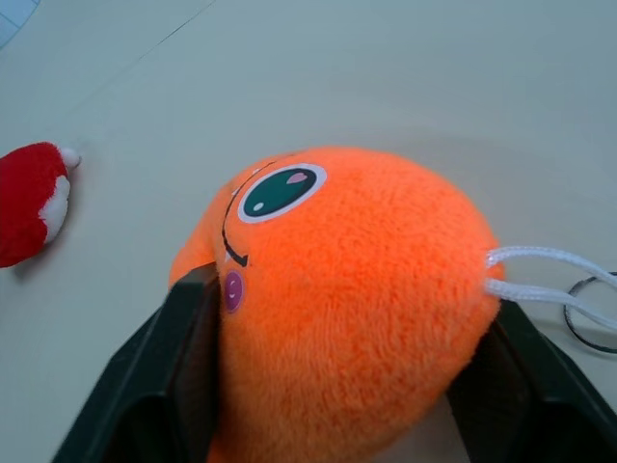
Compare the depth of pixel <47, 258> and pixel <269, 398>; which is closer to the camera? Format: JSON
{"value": "pixel <269, 398>"}
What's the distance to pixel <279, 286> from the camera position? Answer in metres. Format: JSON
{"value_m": 0.068}
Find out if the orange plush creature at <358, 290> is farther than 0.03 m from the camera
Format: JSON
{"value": true}
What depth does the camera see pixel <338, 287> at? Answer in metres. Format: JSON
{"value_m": 0.063}
